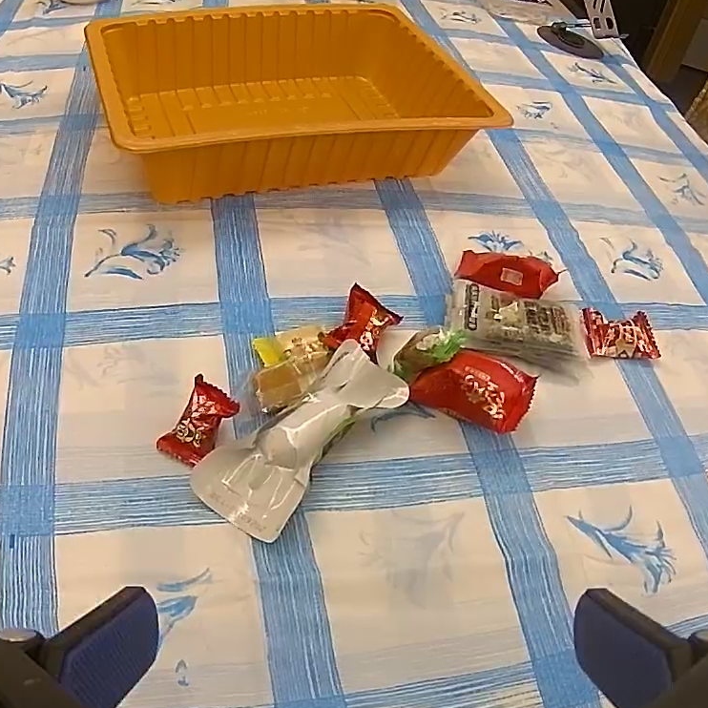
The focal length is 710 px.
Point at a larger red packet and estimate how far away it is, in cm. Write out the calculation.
Location: (475, 389)
Endpoints: (428, 369), (528, 409)
Size in pixels = sqrt((528 - 428)^2 + (409 - 369)^2) = 108 px
True size: about 5.6 cm
Distance from the camera = focal length * true size / size in pixels = 710 * 5.6 / 108 = 36.8 cm
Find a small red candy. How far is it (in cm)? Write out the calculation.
Location: (194, 420)
Endpoints: (177, 460), (219, 389)
Size in pixels = sqrt((219 - 177)^2 + (460 - 389)^2) = 82 px
True size: about 4.0 cm
Distance from the camera = focal length * true size / size in pixels = 710 * 4.0 / 82 = 34.6 cm
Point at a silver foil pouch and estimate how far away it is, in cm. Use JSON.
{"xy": [295, 430], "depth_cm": 33.0}
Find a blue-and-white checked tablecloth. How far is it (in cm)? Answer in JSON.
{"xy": [33, 430], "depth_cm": 32.8}
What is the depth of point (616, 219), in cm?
53.9
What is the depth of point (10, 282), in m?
0.381
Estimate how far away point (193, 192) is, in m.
0.440
